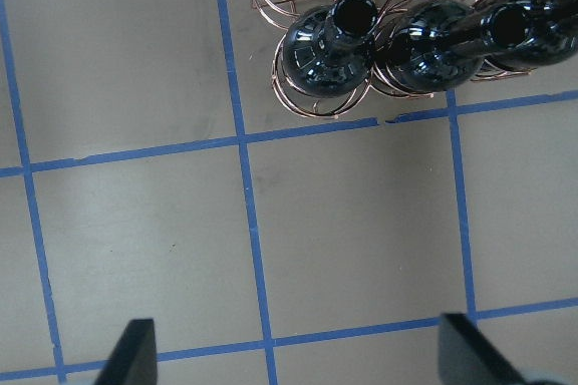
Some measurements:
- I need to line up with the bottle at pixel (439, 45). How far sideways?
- 11.6 cm right.
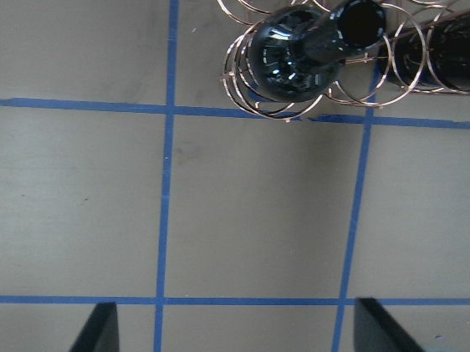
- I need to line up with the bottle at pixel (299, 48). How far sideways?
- 5.0 cm right.
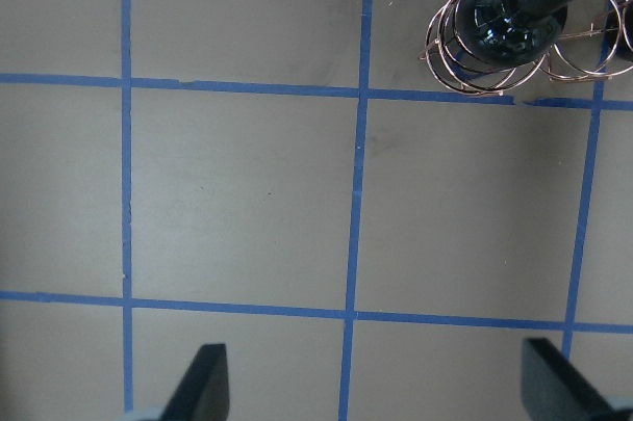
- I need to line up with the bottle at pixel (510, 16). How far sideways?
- 9.8 cm right.
